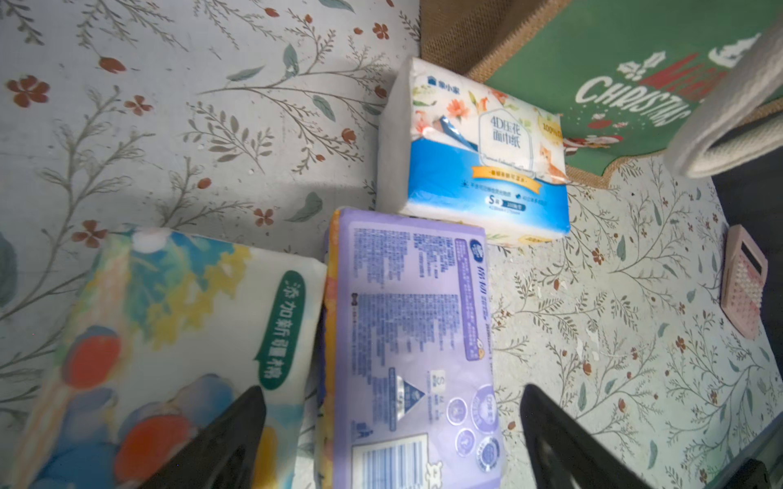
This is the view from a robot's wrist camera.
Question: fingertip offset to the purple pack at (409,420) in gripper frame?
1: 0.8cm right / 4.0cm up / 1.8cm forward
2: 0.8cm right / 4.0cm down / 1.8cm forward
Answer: 2

